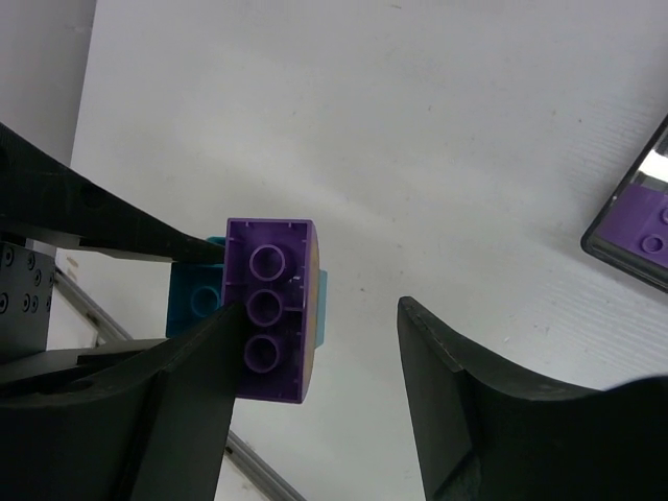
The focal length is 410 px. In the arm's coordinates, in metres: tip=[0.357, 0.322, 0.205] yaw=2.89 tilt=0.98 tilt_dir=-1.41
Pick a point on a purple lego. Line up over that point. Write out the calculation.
Purple lego: pixel (268, 308)
Spot straight below the gripper: (321, 306)
Offset right in the image ≈ -0.015 m
Offset up in the image ≈ 0.000 m
Image right, in the arm's axes = (cos(yaw), sin(yaw)) = (cos(2.89), sin(2.89)) = (-0.969, 0.249)
Image up, in the arm's axes = (-sin(yaw), cos(yaw)) = (-0.249, -0.969)
Move = offset right × image right + offset up × image up = -0.015 × (-0.969, 0.249) + 0.000 × (-0.249, -0.969) = (0.015, -0.004) m
Target = tip + move = (0.357, 0.322) + (0.015, -0.004) = (0.372, 0.318) m
Length of the move = √(0.015² + (-0.004)²) = 0.016 m
Lined up before moving (within 0.02 m)? 0.016 < 0.02, so yes
